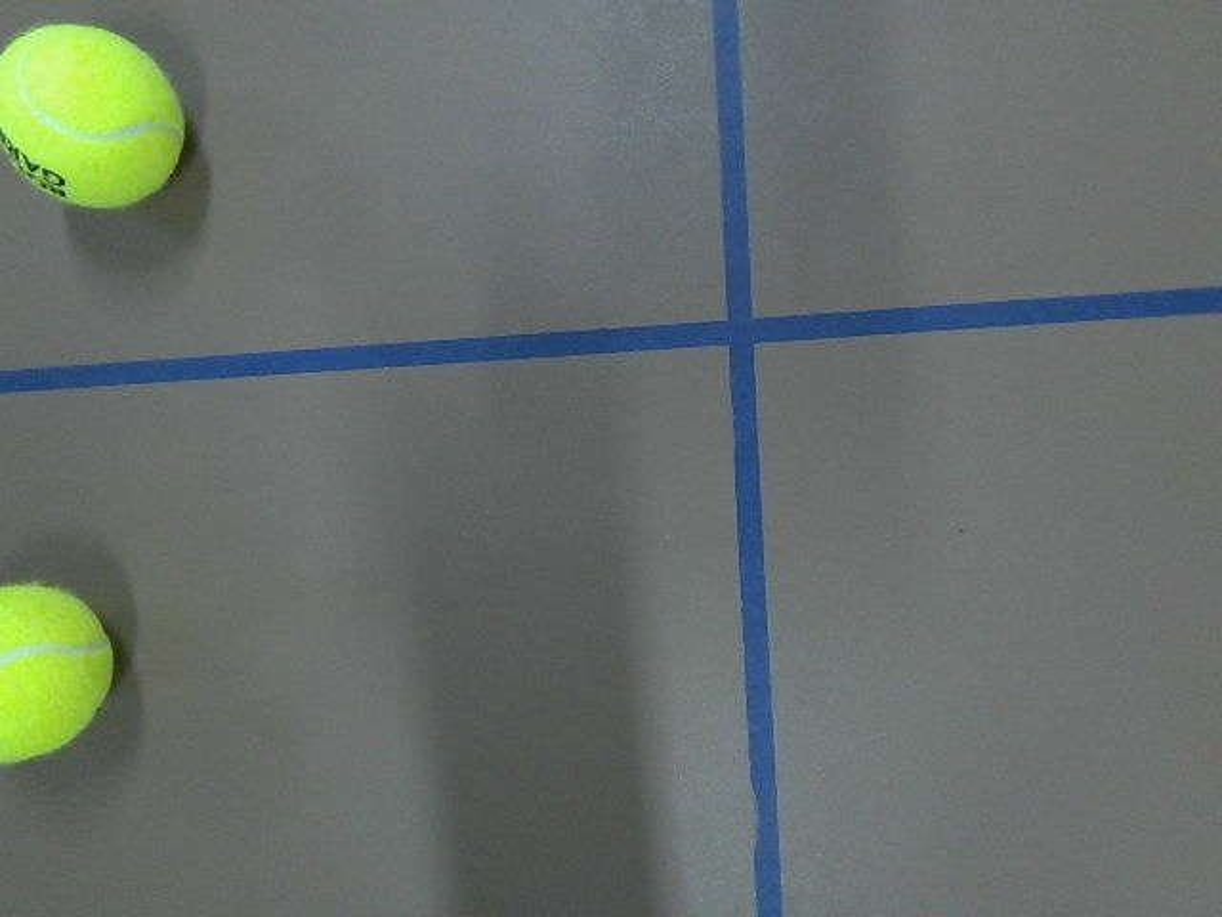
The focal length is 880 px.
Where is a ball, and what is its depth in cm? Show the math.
Location: (58, 660)
Edge pixels: (56, 589), (56, 749)
Apparent size = 749 - 589 = 160 px
Physical size ≈ 6.2 cm
Distance from the camera = focal length * physical size / apparent size = 880 * 6.2 / 160 = 34.1 cm
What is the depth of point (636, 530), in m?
0.36
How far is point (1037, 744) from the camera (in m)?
0.34
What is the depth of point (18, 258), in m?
0.39
